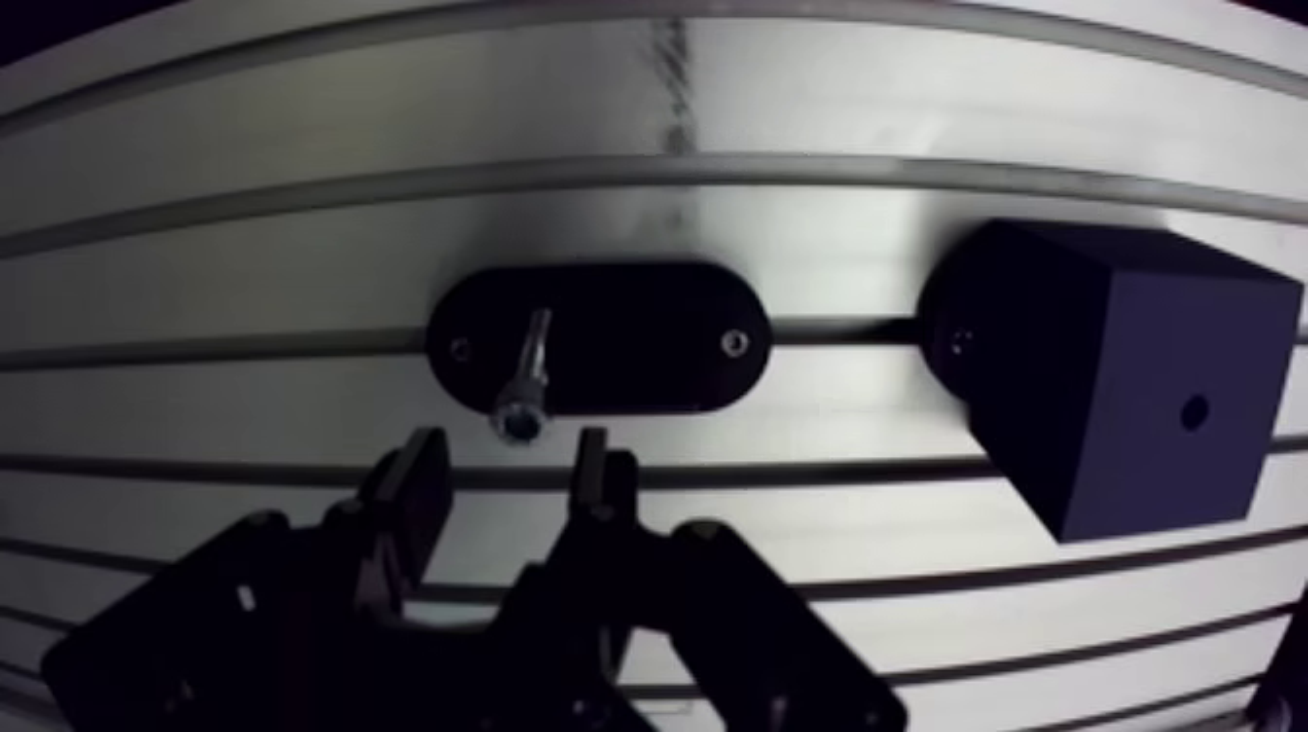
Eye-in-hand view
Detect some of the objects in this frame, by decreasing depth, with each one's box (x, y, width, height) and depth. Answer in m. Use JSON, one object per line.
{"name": "silver metal bolt", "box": [720, 329, 29, 29], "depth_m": 0.219}
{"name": "black oval plate", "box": [426, 263, 347, 152], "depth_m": 0.215}
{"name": "silver metal bolt", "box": [490, 310, 63, 136], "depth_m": 0.183}
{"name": "black block with hole", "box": [919, 220, 383, 321], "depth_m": 0.156}

